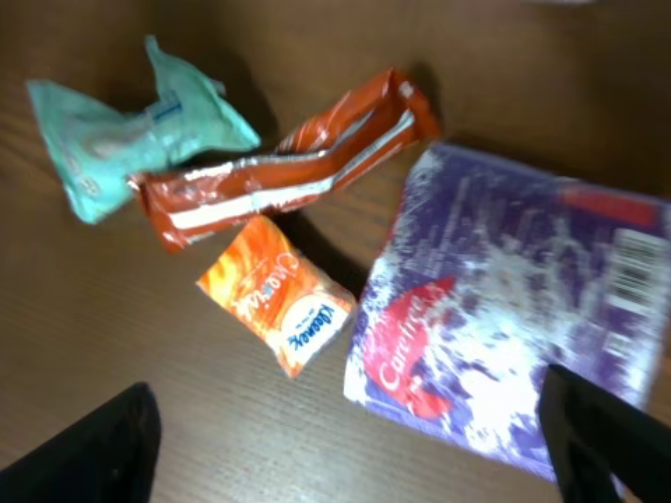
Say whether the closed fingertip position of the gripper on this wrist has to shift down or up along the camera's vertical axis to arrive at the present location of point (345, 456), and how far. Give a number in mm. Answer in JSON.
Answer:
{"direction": "down", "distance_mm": 76}

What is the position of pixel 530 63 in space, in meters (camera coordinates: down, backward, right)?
(-0.106, -0.254, 0.110)

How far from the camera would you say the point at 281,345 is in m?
0.225

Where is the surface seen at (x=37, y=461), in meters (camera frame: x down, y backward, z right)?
(0.029, -0.063, -0.042)

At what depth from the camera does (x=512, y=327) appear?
181 millimetres

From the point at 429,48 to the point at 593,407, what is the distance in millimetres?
240

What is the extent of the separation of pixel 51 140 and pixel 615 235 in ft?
0.956

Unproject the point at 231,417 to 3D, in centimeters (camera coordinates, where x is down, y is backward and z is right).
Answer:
(9.4, -25.8, -5.9)

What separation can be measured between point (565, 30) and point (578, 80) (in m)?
0.031

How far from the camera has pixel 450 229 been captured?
0.192m

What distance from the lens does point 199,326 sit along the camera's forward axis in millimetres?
268

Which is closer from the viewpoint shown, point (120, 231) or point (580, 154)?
point (580, 154)

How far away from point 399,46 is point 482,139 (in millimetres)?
76

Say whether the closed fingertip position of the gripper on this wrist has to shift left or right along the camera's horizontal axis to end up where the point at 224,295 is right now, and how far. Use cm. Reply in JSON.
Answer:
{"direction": "left", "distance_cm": 5.6}

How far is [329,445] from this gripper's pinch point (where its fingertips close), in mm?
168

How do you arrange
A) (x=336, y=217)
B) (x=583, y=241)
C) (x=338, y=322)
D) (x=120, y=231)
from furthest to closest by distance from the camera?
(x=120, y=231)
(x=336, y=217)
(x=338, y=322)
(x=583, y=241)

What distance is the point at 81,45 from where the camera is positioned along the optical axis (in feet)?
1.010

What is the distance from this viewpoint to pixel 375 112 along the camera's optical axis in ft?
0.747

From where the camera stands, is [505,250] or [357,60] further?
[357,60]

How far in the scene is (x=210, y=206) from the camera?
24.9 centimetres

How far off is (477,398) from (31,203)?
0.298m

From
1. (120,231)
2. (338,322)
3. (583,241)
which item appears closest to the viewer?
(583,241)

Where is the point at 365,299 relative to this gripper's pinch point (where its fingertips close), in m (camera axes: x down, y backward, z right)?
(-0.013, -0.107, 0.013)

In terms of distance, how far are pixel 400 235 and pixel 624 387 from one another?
0.349 ft

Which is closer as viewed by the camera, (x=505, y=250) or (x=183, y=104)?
(x=505, y=250)

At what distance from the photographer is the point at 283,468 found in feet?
0.819

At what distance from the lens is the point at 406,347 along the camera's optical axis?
192 mm
